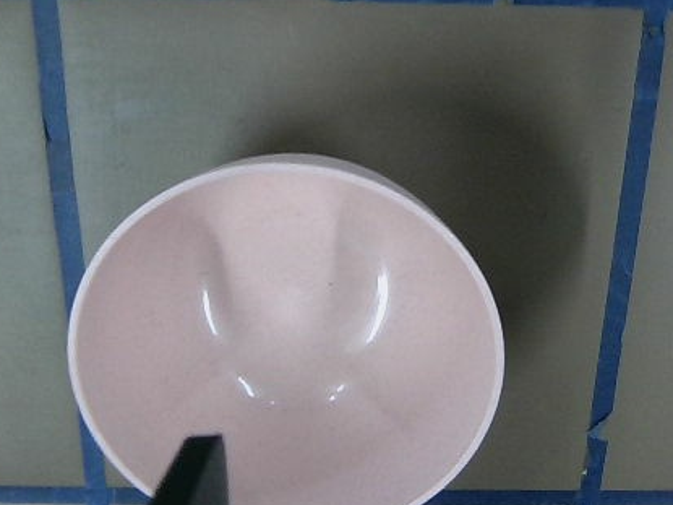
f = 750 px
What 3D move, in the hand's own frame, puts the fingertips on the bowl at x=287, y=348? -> 59 millimeters left, 32 millimeters down and 166 millimeters forward.
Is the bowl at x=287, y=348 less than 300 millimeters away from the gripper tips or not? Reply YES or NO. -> YES.
